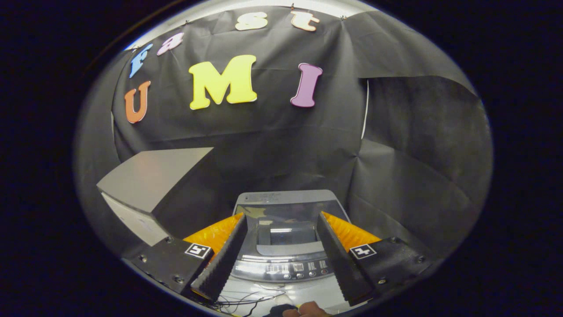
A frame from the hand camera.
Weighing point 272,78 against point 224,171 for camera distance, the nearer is point 272,78.
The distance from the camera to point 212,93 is 21.5 in.
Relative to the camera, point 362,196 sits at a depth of 27.9 in.
